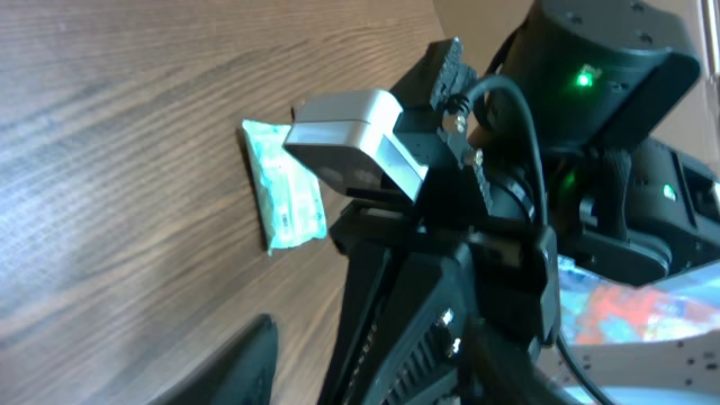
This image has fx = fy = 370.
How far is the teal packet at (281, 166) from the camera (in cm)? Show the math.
Actual size ~ 12.6 cm
Opposite edges: (273, 124), (298, 244)
Apparent size = sqrt((298 - 273)**2 + (244 - 124)**2) = 123 px
Depth = focal length * actual size / apparent size = 370 * 12.6 / 123 = 37.9 cm
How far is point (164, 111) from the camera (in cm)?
31.0
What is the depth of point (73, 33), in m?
0.267
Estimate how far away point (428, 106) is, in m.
0.116
